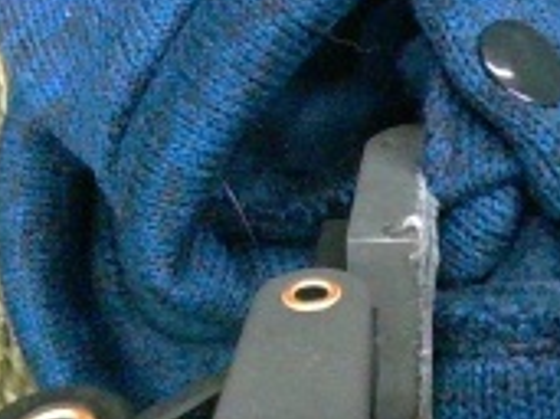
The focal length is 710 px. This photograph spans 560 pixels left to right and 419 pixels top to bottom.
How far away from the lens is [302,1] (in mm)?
80

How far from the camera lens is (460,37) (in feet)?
0.27

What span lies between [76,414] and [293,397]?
2.0 cm

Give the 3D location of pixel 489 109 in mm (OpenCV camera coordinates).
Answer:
(25, -12, 84)

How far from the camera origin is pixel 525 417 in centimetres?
8.2

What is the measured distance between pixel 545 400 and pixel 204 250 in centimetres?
4.8

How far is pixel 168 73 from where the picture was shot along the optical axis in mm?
89

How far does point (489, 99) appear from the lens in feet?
0.27

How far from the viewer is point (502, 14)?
8.4 centimetres

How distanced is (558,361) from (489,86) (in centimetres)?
3.4

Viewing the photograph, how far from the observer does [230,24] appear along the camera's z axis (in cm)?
8.3

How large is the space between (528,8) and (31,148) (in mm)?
73

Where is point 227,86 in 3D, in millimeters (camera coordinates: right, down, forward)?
(-6, -14, 85)

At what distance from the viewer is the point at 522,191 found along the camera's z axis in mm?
88

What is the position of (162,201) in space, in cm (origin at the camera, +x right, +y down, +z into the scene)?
(-1.4, -0.1, 9.2)

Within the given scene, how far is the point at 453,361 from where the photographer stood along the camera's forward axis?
0.280 ft

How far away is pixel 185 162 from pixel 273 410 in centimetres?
3.8
